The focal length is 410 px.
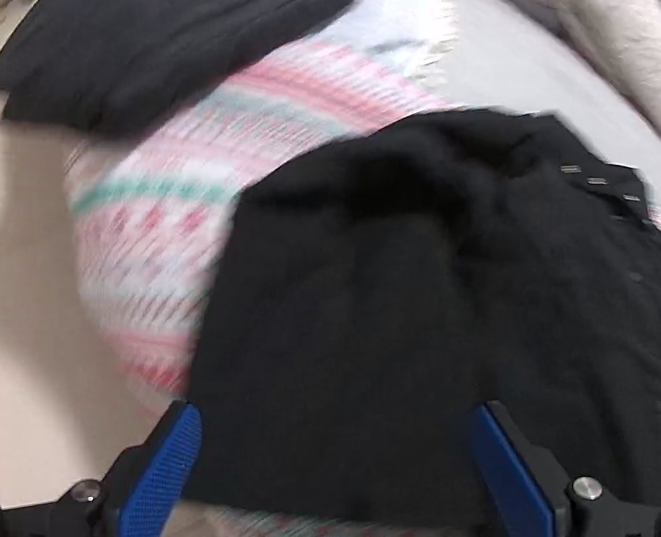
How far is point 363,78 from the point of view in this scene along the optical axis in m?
0.450

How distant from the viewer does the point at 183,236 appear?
249mm

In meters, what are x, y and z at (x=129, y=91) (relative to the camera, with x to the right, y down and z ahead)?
(-0.155, -0.141, 0.267)

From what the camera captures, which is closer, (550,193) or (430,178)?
(430,178)

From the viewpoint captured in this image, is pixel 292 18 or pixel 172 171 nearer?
pixel 172 171

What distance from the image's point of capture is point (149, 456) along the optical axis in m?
0.079

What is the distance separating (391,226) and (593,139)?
26.34 inches

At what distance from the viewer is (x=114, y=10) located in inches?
11.86

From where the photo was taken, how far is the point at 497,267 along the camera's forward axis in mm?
272

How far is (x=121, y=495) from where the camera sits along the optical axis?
6.5cm

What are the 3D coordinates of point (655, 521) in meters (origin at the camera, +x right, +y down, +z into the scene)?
(0.069, 0.051, 0.051)

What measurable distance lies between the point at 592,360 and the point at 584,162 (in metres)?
0.304

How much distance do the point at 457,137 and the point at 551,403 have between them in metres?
0.232

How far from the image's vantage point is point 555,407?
0.763 feet

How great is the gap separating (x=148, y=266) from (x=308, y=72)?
292mm

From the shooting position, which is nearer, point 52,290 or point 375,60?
point 375,60

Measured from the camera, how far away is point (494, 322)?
0.251 metres
